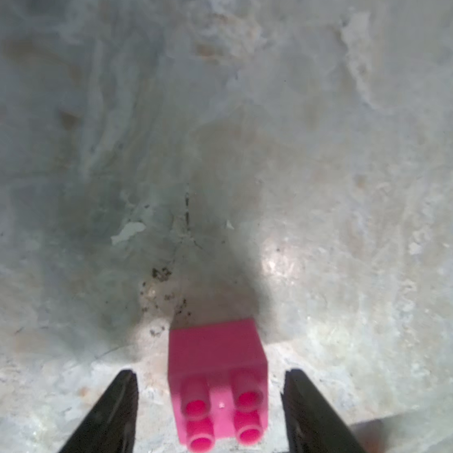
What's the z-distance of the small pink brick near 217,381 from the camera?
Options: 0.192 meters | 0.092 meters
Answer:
0.092 meters
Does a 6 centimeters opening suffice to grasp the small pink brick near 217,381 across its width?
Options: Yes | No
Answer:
Yes
